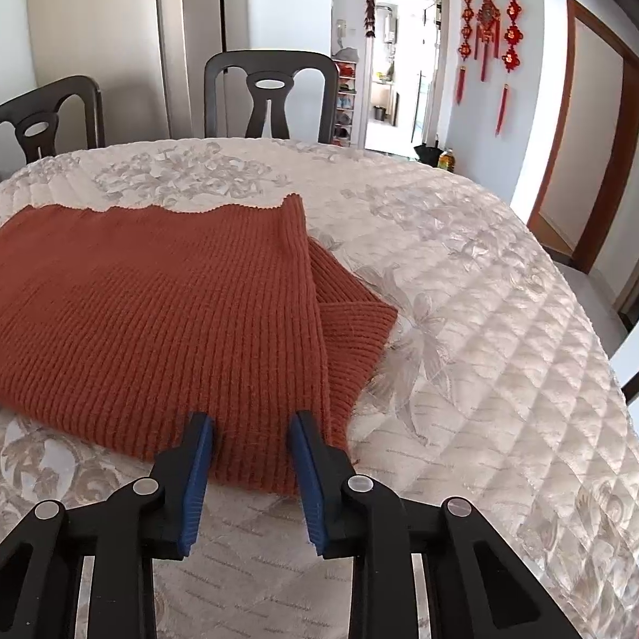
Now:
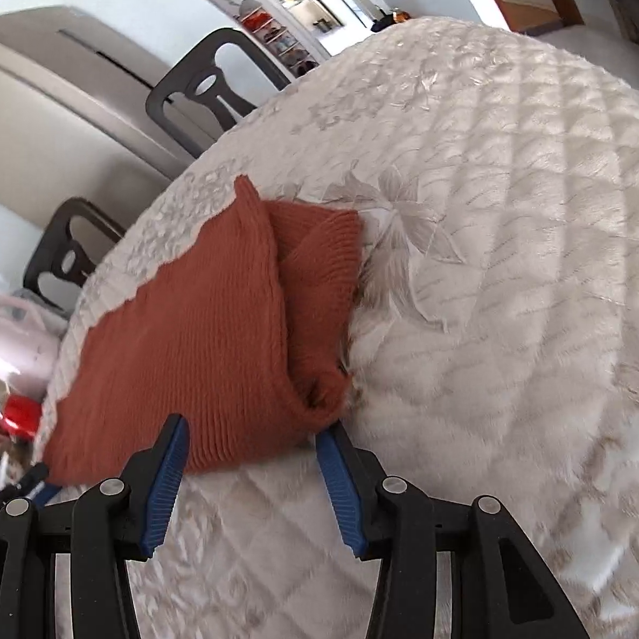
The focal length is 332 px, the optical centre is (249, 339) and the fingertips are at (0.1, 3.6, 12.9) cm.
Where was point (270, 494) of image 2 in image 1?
[216, 513]
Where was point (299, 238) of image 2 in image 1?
[336, 297]
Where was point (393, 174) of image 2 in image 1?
[427, 302]
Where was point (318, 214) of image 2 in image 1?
[358, 289]
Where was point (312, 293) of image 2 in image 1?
[338, 356]
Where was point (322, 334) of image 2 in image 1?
[340, 398]
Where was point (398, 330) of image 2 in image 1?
[393, 427]
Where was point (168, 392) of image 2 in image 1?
[130, 354]
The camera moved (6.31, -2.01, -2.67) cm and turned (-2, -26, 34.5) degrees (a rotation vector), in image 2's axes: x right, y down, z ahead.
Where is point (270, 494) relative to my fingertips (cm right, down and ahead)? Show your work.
Same point in image 1: (216, 513)
Lens distortion: significant, but it mostly cancels in the depth
Corrected for the turn = (216, 513) rotated by (2, 26, -34.5) degrees = (480, 460)
Parallax in x = 480 - 270 = 210 px
Pixels from centre = 480 - 249 = 231 px
Depth = (focal length × move right - pixels from centre × move ahead) / parallax = (332 × 6.31 - 231 × (-2.67)) / 210 = (2094.92 - (-616.77)) / 210 = 2711.69 / 210 = 12.9 cm
Right of the camera ≈ 0.9 cm
Down from the camera ≈ 6.5 cm
Offset = (right, down, depth) - fingertips = (0.9, 6.5, 12.9) - (0.1, 3.6, 12.9) = (0.8, 2.9, 0.0) cm
Between the fingers? no
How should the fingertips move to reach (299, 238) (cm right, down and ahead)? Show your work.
Same point in image 1: (336, 297)
Lens distortion: small
Corrected for the turn = (336, 297) rotated by (2, 26, -34.5) degrees = (465, 170)
Parallax in x = 465 - 299 = 166 px
Pixels from centre = 465 - 249 = 216 px
Depth = (focal length × move right - pixels from centre × move ahead) / parallax = (332 × 6.31 - 216 × (-2.67)) / 166 = (2094.92 - (-576.72)) / 166 = 2671.64 / 166 = 16.1 cm
Right of the camera ≈ 2.6 cm
Down from the camera ≈ -5.1 cm
Offset = (right, down, depth) - fingertips = (2.6, -5.1, 16.1) - (0.1, 3.6, 12.9) = (2.5, -8.7, 3.2) cm
Between the fingers? no
